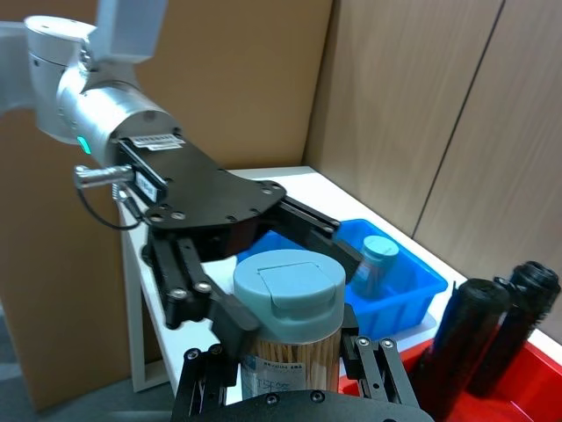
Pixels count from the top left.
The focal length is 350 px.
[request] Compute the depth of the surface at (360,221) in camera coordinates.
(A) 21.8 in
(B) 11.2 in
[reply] A
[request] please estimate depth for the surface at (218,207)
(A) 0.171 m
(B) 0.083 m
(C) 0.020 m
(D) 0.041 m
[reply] A
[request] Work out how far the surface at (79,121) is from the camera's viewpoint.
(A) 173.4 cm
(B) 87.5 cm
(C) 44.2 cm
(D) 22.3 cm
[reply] D
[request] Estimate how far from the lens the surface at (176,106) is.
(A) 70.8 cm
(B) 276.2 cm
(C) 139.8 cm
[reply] A
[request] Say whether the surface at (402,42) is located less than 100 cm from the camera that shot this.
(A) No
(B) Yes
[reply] B
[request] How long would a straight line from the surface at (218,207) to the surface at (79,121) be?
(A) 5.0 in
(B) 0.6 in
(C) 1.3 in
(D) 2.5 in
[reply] A
